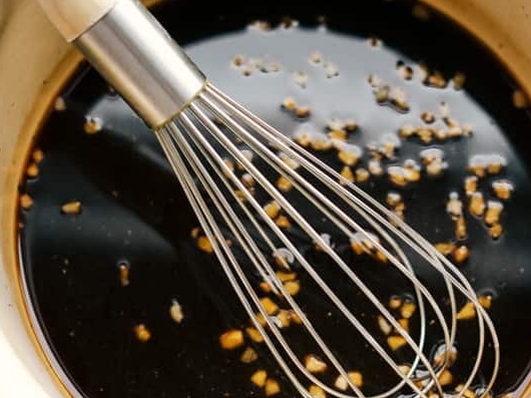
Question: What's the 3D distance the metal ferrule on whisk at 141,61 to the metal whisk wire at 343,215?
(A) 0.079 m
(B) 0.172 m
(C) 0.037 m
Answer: A

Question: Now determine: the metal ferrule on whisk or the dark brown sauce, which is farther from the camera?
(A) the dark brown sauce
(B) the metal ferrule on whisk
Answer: A

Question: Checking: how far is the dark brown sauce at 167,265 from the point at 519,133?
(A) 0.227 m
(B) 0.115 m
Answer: B

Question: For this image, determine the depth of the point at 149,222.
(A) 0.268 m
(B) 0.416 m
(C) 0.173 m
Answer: B

